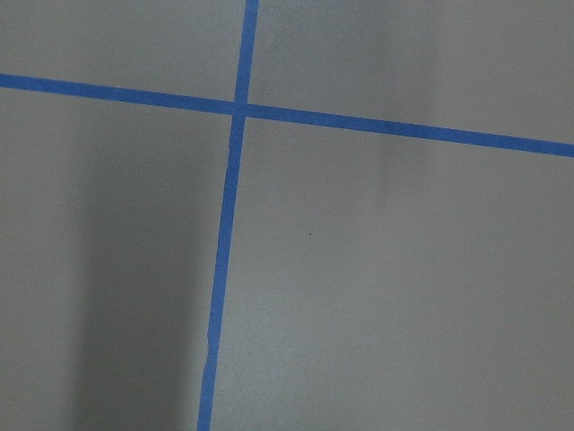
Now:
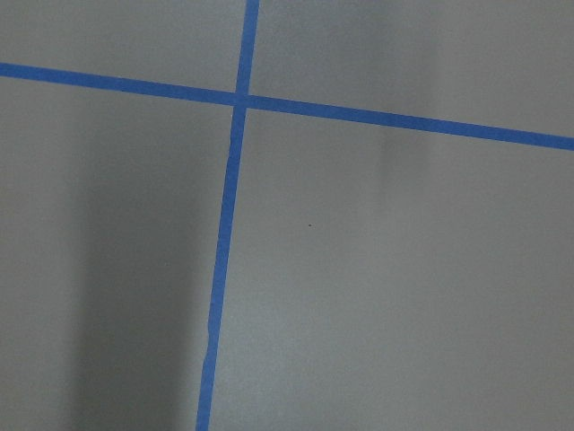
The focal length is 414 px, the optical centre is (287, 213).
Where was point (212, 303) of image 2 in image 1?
[211, 313]
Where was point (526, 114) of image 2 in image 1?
[526, 121]
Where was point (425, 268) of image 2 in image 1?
[425, 276]
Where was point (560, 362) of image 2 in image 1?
[562, 369]
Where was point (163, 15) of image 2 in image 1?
[161, 24]
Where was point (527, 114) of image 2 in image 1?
[528, 121]
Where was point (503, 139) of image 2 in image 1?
[503, 146]
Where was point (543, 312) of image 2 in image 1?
[545, 319]
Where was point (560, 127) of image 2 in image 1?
[561, 133]
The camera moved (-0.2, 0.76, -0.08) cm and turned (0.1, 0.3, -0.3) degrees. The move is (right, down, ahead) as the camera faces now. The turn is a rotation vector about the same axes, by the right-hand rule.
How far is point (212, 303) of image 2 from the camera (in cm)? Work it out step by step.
Match in image 1: (211, 313)
Lens distortion: small
Without the rotation = (211, 313) rotated by (-0.1, -0.3, 0.3) degrees = (208, 313)
Parallax in y = 313 - 303 = 10 px
Pixels from centre = 313 - 213 = 100 px
Depth = (focal length * move down - pixels from centre * move ahead) / parallax = (414 * 0.76 - 100 * (-0.08)) / 10 = (314.64 - (-8)) / 10 = 322.64 / 10 = 32.3 cm
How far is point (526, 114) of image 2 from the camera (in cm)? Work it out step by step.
Match in image 1: (526, 121)
Lens distortion: small
Without the rotation = (526, 121) rotated by (-0.1, -0.3, 0.3) degrees = (524, 123)
Parallax in y = 123 - 114 = 9 px, too small to triangulate
Estimated depth ≈ 33.1 cm
